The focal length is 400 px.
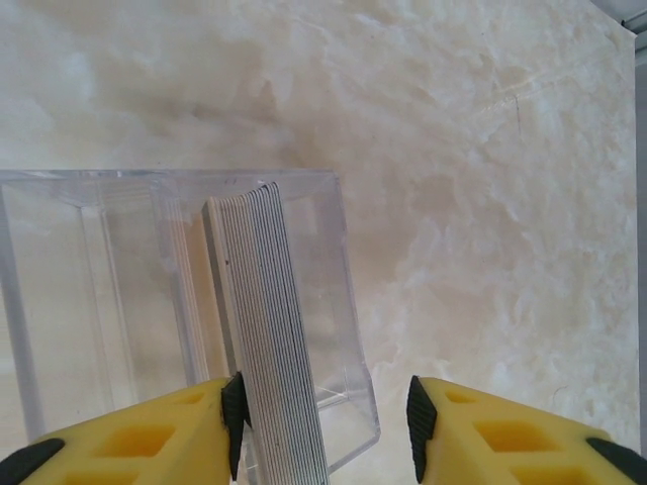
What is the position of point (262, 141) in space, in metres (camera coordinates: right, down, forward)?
(-0.028, -0.048, 0.183)

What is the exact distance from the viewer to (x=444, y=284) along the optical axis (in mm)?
233

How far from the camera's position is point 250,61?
0.183 m

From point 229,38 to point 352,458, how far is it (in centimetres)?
20.6

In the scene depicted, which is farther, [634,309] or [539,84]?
[634,309]

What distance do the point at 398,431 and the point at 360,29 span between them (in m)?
0.218

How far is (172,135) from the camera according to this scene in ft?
0.534

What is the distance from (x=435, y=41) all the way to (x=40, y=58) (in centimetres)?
20.9

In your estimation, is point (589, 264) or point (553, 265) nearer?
point (553, 265)

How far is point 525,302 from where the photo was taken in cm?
27.0

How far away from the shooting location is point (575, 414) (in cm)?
29.0

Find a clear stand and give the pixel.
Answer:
(345, 303)

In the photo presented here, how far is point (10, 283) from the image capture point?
0.435 feet

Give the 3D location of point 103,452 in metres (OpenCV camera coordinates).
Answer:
(-0.035, 0.033, 0.063)

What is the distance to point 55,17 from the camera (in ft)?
0.476

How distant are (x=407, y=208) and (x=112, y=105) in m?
0.151

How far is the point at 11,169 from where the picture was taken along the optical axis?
135 millimetres
